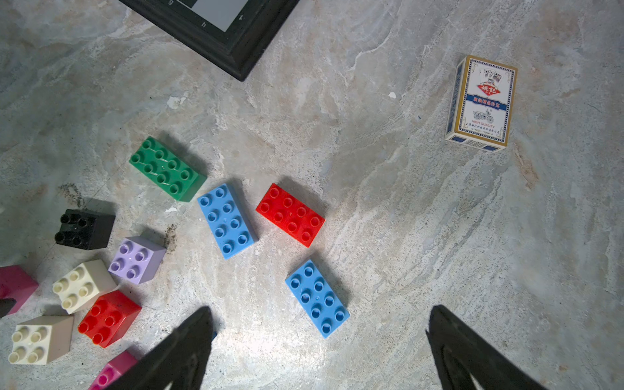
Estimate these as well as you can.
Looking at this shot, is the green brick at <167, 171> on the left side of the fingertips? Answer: yep
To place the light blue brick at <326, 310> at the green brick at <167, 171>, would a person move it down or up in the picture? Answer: up
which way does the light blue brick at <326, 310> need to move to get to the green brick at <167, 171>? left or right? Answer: left
